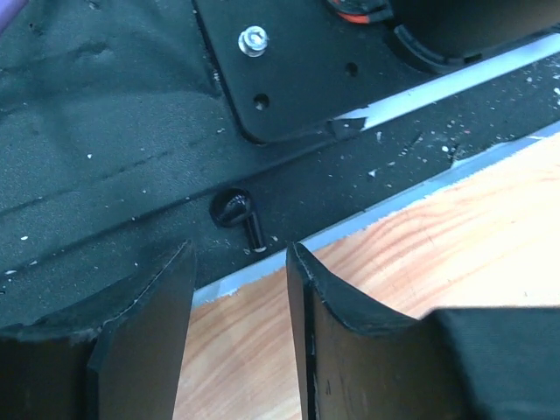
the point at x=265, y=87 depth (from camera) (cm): 13.5
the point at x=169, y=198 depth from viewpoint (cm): 13.5
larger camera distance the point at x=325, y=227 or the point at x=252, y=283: point at x=325, y=227
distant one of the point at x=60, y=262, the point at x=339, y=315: point at x=60, y=262
